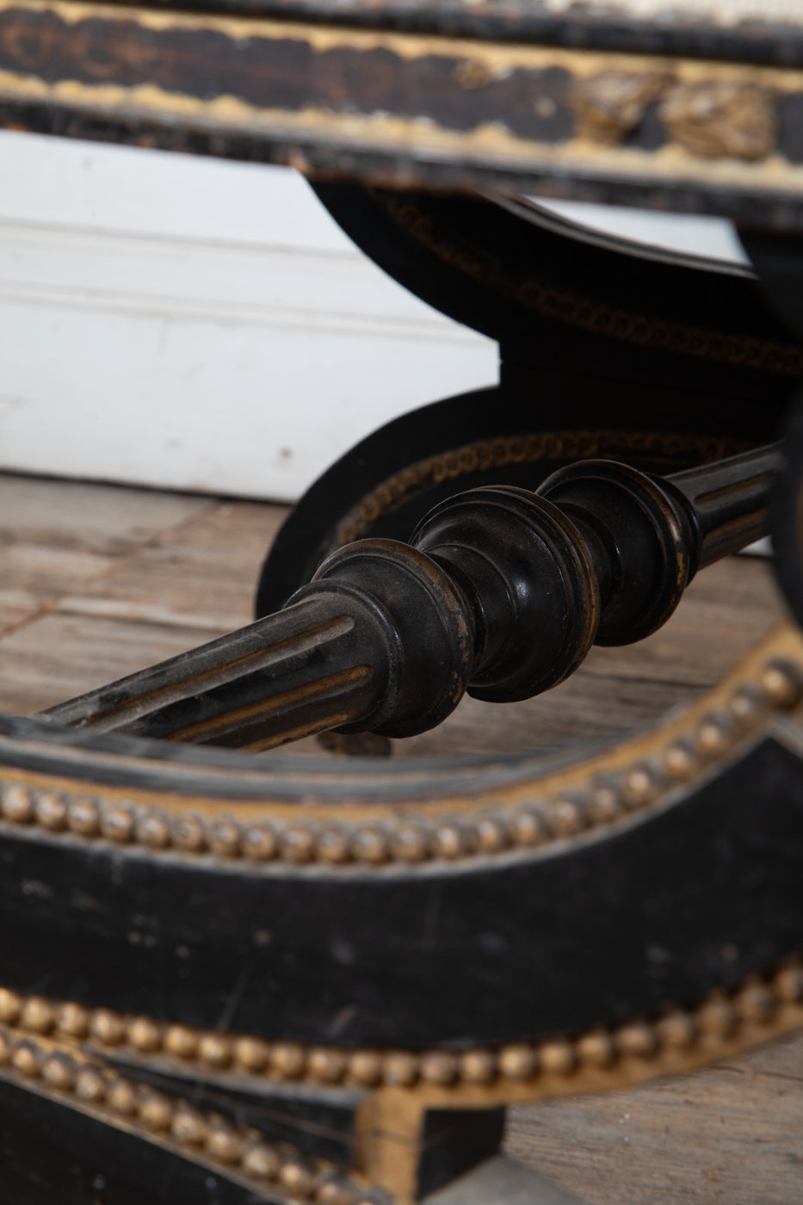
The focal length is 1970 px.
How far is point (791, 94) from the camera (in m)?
0.525
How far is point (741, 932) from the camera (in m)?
0.547
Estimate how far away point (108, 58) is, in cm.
56.3
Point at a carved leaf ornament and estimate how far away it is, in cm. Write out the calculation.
Location: (680, 112)
Endpoints: (574, 98), (776, 126)
Span in pixels = √((776 - 574)² + (126 - 98)²) = 204 px
Physical span ≈ 5.5 cm
Depth = focal length · physical span / span in pixels = 1970 · 5.5 / 204 = 53.1 cm
